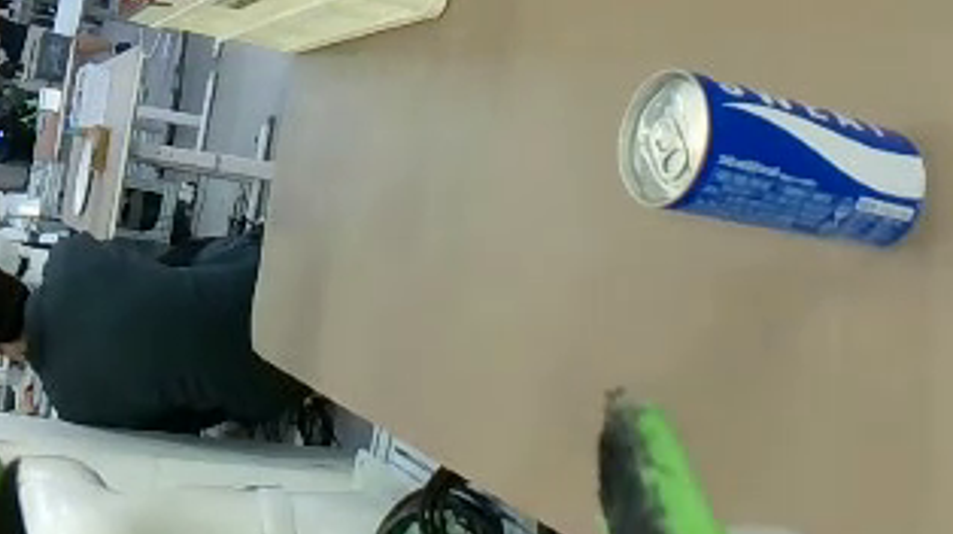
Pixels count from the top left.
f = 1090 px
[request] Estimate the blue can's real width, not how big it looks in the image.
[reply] Measured across, the blue can comes to 50 mm.
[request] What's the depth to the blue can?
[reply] By my estimate, the blue can is 388 mm from the camera.
